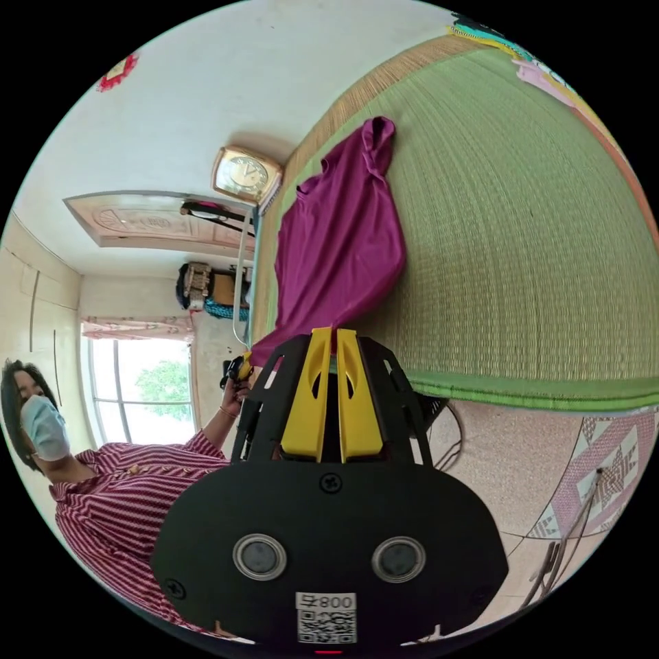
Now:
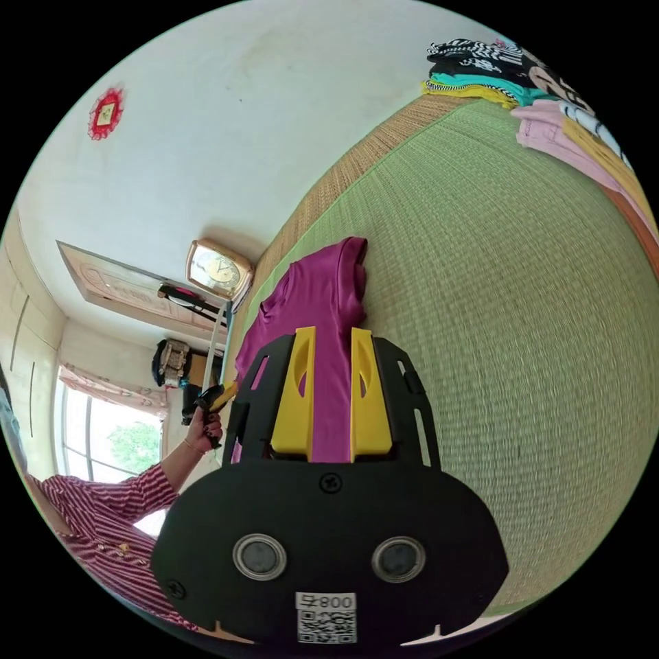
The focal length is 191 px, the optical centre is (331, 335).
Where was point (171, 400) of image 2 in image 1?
[197, 324]
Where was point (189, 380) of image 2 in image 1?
[215, 299]
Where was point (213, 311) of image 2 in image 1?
[238, 220]
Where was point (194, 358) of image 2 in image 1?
[217, 278]
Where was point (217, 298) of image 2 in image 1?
[243, 205]
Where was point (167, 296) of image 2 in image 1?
[189, 212]
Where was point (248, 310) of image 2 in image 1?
[281, 204]
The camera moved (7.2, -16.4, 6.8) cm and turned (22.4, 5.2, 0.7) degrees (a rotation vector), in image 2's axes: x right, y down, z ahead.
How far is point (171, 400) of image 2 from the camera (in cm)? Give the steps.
In image 1: (197, 324)
Lens distortion: too large to triangulate
Depth ≈ 214.2 cm
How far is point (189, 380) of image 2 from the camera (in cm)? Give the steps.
In image 1: (215, 299)
Lens distortion: too large to triangulate
Depth ≈ 194.4 cm
